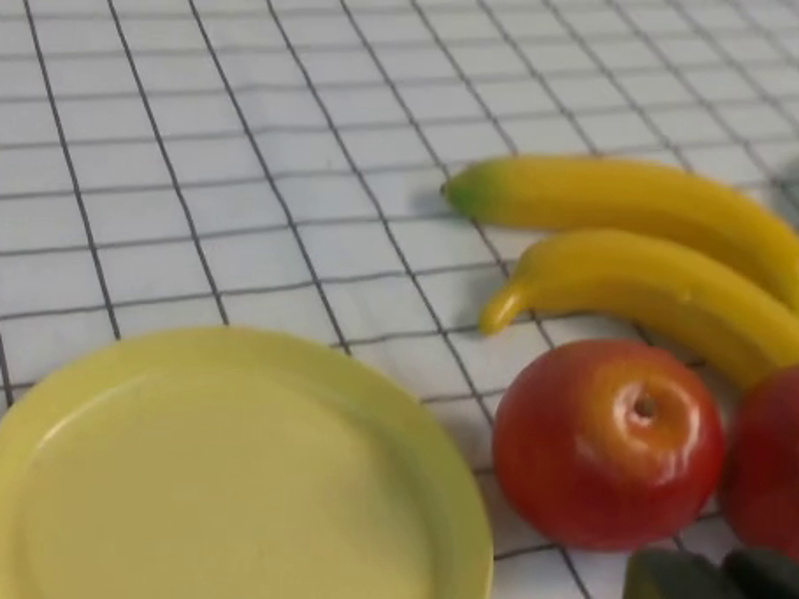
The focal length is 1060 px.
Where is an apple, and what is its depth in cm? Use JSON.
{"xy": [610, 436], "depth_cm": 36.8}
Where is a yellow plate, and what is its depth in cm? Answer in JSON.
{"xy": [227, 536], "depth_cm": 39.3}
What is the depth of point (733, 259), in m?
0.527
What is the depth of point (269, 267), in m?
0.500
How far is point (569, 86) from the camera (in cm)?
65.9
